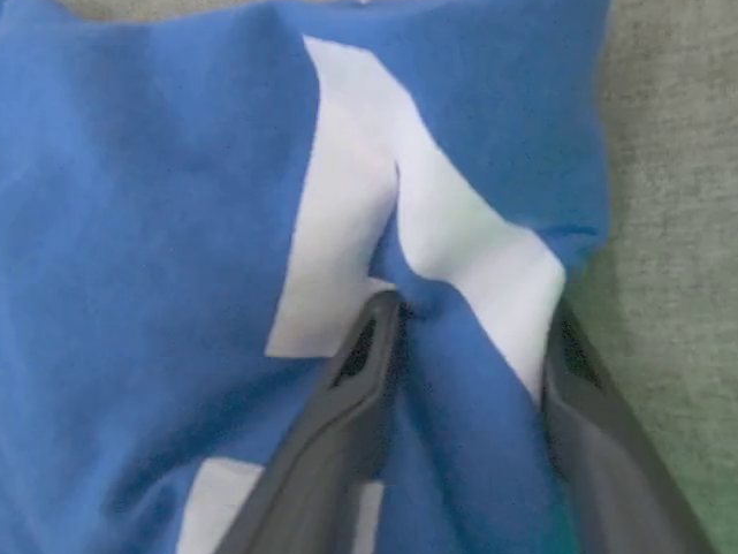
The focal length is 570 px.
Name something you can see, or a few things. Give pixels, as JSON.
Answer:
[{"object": "garment", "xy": [80, 203]}]

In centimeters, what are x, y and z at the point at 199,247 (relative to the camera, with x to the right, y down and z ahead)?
(-2.8, -0.5, 10.0)

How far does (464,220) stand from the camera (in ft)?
0.29

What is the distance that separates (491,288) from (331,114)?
0.04 metres

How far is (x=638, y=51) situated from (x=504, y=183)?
30mm

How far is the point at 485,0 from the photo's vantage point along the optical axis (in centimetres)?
7.9

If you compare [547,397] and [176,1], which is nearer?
[547,397]

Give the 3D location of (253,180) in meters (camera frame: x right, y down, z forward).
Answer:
(-0.020, -0.017, 0.102)

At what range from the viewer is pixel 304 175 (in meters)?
0.10

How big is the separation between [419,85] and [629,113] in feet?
0.11

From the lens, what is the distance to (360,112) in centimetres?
9.6

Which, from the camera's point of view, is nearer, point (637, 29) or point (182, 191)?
point (637, 29)

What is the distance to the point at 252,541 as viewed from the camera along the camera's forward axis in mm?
67

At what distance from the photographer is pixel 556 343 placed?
0.279ft

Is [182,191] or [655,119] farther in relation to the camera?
[182,191]

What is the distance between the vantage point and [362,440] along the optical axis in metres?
0.08

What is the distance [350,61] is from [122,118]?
0.143ft

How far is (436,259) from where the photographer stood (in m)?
0.09
